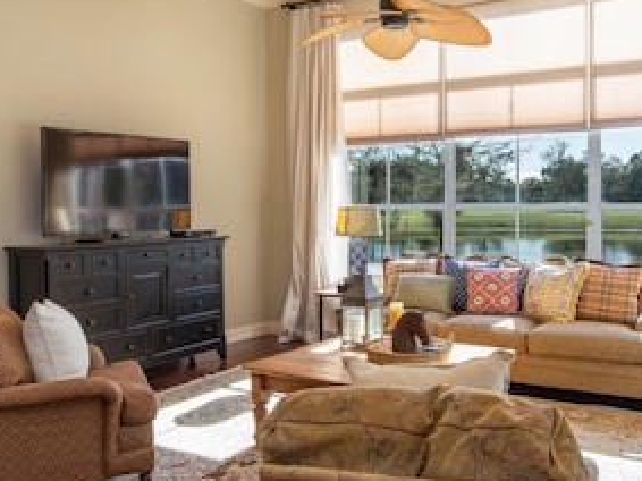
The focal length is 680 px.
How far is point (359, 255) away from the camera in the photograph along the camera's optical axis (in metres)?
6.53

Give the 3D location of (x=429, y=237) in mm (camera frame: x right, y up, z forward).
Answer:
(1004, 37, 6110)

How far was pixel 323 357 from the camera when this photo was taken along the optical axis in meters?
3.65

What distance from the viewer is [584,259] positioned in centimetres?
495

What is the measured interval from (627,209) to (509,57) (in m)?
1.55

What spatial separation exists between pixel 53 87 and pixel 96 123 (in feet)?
1.34

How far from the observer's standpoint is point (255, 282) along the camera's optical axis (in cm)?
674

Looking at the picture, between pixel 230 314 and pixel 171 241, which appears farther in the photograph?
pixel 230 314

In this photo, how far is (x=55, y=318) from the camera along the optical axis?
3.23 m

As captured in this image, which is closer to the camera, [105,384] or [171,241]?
[105,384]

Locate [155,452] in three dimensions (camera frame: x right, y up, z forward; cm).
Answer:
(-81, -105, 347)

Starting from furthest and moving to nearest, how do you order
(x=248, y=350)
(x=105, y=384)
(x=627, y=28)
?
(x=248, y=350) > (x=627, y=28) > (x=105, y=384)

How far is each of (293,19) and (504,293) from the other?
3352 millimetres

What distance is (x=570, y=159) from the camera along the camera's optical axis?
5307 mm

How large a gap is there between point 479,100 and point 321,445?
4.53m

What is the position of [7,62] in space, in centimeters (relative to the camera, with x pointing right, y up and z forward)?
(-206, 118, 458)

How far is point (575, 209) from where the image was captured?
17.4 feet

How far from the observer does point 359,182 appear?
21.4 feet

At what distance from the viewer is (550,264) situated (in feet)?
16.4

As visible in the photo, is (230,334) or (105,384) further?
(230,334)

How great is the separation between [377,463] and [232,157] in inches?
200

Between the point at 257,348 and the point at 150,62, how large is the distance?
8.67ft

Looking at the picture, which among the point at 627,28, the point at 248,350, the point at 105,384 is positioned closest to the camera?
the point at 105,384
